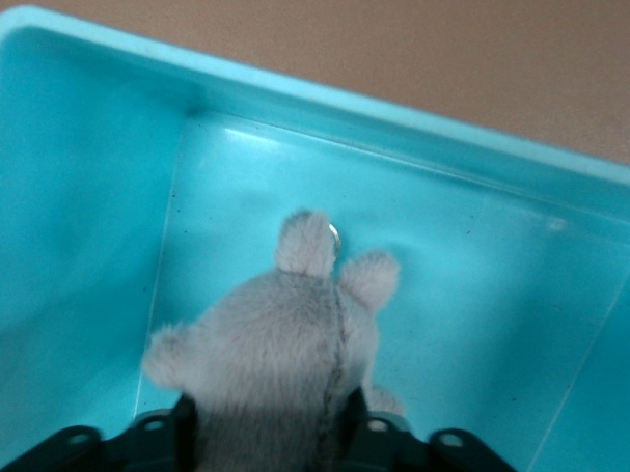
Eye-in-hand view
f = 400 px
what in-plane offset gets the end effector aligned with the plush toy seen at <276, 353> in the wrist cam view
Answer: 0.1 inches right, then 1.4 inches up
